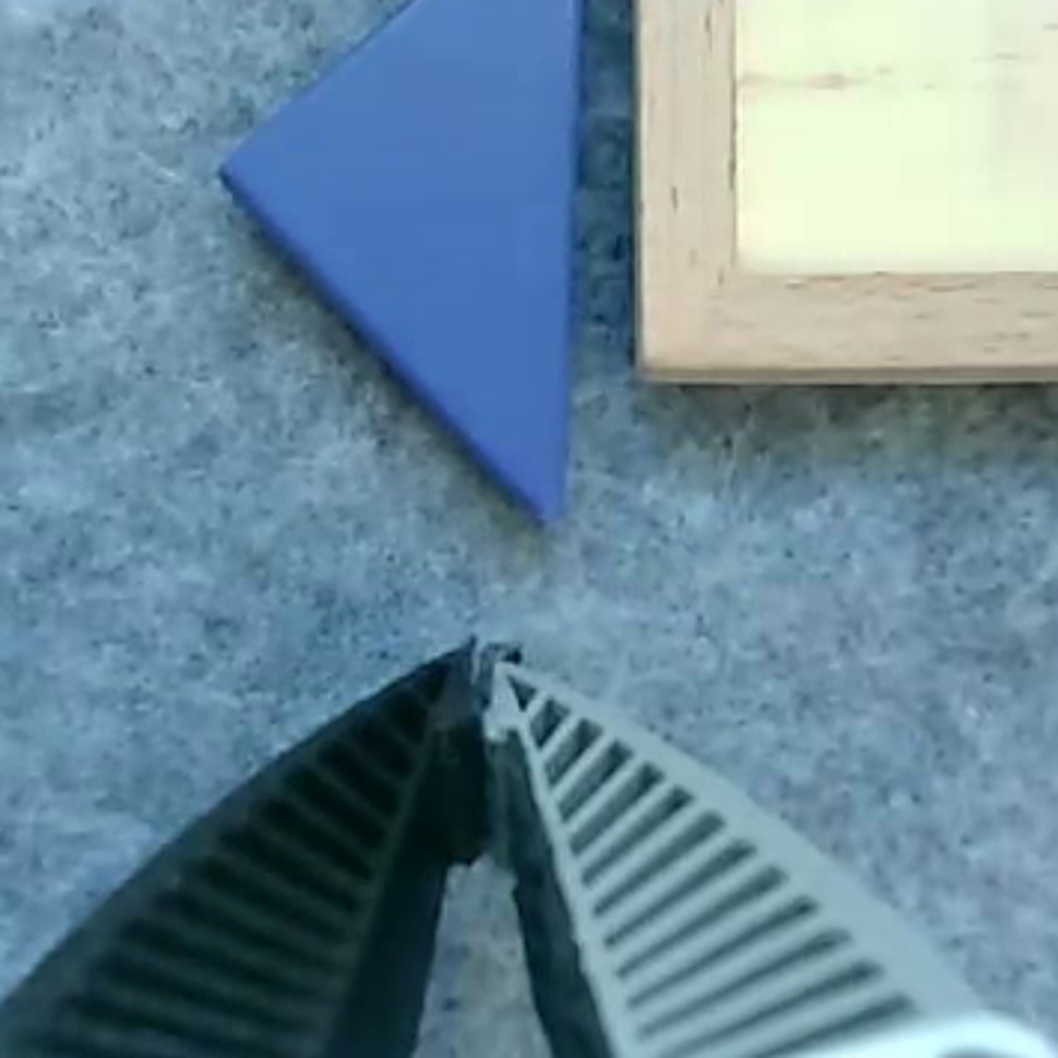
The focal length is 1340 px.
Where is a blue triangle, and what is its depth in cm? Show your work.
Pixel: (451, 219)
Endpoints: (224, 177), (573, 188)
Size in pixels = sqrt((573 - 224)^2 + (188 - 177)^2) = 349 px
Physical size ≈ 3.3 cm
Depth = focal length * physical size / size in pixels = 1340 * 3.3 / 349 = 12.7 cm
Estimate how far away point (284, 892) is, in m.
0.096
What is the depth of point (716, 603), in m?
0.134
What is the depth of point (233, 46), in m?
0.138
